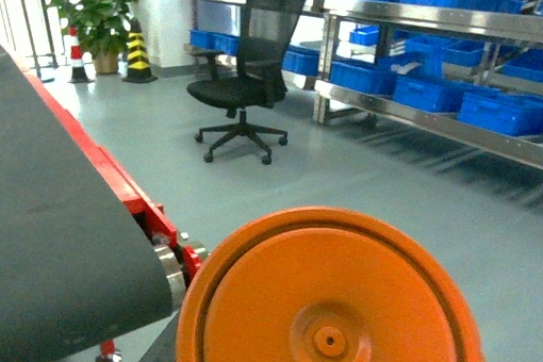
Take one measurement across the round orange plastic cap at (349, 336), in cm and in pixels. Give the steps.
Real size: about 4.6 cm
Edge pixels: (177, 336), (478, 336)
Apparent size = 478 - 177 = 301 px
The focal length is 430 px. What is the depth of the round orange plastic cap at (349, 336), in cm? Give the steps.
Depth = focal length * real size / apparent size = 430 * 4.6 / 301 = 6.6 cm
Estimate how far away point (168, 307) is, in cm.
49.5
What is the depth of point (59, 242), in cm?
50.8
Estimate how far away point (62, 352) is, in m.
0.440
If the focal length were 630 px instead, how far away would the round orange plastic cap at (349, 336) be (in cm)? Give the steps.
Depth = focal length * real size / apparent size = 630 * 4.6 / 301 = 9.6 cm
